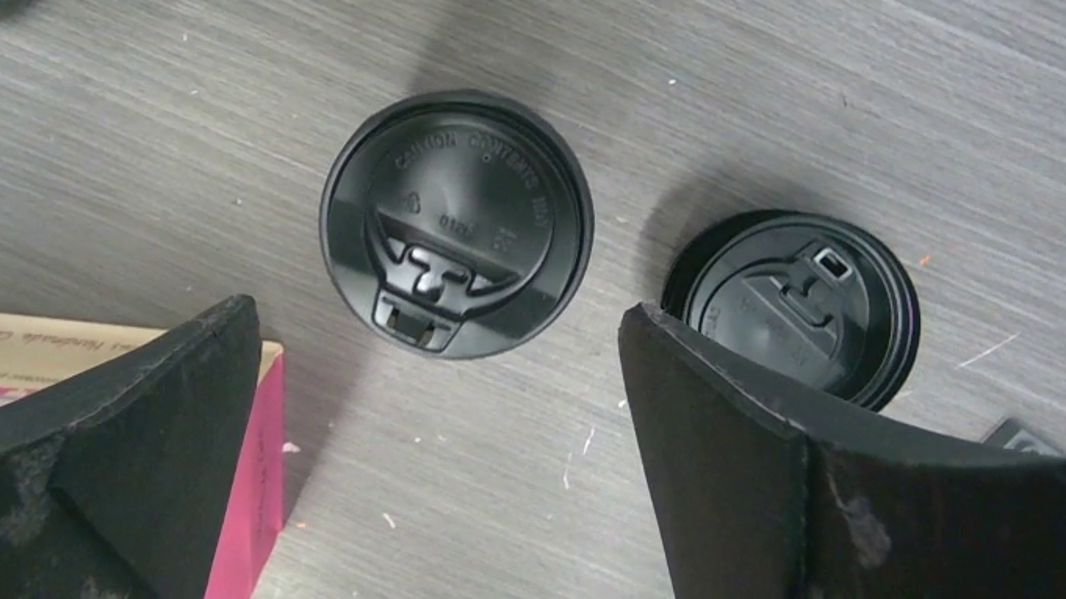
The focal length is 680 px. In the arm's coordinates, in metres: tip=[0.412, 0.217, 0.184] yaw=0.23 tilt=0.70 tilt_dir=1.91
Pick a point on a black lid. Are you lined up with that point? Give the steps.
Black lid: at (457, 208)
Spot straight below the gripper: (459, 252)
Error right in the image ≈ -0.001 m
Error up in the image ≈ 0.014 m
Image right, in the arm's axes = (cos(yaw), sin(yaw)) = (cos(0.23), sin(0.23)) = (0.974, 0.228)
Image up, in the arm's axes = (-sin(yaw), cos(yaw)) = (-0.228, 0.974)
Move = error right × image right + error up × image up = -0.001 × (0.974, 0.228) + 0.014 × (-0.228, 0.974) = (-0.004, 0.013) m
New position = tip + move = (0.412, 0.217) + (-0.004, 0.013) = (0.408, 0.230) m
Distance to move = √((-0.004)² + 0.013²) = 0.014 m
Lined up (within 0.02 m)? 0.014 < 0.02, so yes
